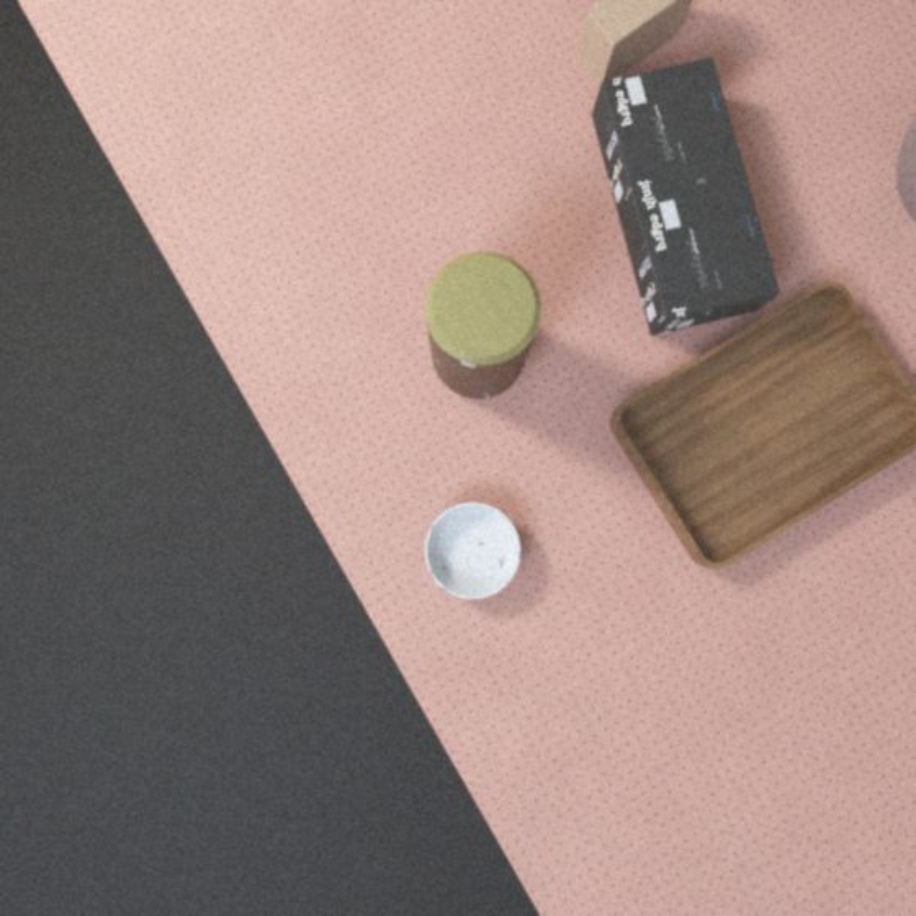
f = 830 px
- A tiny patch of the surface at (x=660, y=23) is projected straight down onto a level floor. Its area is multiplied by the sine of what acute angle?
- approx. 1 deg
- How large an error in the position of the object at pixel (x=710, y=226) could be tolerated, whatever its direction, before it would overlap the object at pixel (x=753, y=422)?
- approx. 0.7 cm
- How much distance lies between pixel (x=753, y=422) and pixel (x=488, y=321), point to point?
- approx. 22.6 cm
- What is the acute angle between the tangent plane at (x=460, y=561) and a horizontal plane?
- approx. 0 deg
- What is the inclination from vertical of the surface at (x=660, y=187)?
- approx. 90 deg
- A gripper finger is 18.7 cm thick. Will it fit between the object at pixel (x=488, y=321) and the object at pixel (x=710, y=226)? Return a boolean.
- false
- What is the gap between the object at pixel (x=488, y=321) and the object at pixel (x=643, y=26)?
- approx. 18.2 cm
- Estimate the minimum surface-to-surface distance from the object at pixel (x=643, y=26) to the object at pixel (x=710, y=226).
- approx. 1.7 cm
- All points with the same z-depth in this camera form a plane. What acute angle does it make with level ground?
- approx. 6 deg
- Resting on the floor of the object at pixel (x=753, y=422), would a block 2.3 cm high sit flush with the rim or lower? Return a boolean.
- false
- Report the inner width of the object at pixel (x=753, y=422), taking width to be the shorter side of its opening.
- approx. 12.2 cm
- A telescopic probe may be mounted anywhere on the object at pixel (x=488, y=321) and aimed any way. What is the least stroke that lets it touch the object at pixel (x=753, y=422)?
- approx. 7.0 cm
